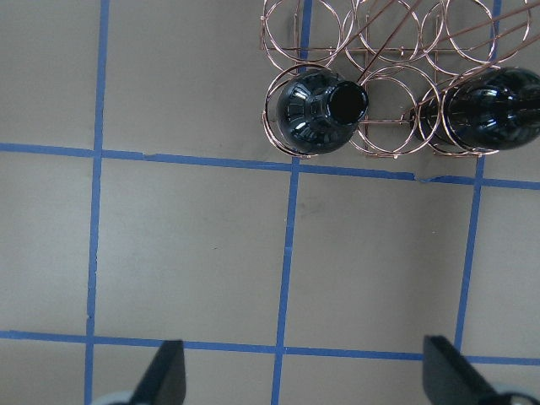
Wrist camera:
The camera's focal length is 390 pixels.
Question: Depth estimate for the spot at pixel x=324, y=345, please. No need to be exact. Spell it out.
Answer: five hundred fourteen millimetres

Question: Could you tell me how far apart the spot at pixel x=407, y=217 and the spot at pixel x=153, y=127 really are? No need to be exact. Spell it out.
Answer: three hundred thirty-nine millimetres

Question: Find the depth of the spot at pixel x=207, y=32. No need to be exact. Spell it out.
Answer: four hundred seventy millimetres

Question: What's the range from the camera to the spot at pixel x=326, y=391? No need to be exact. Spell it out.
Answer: five hundred twenty-one millimetres

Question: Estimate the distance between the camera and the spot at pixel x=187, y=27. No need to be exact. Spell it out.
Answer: four hundred sixty-nine millimetres

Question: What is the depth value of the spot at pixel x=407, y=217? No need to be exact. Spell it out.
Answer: five hundred three millimetres

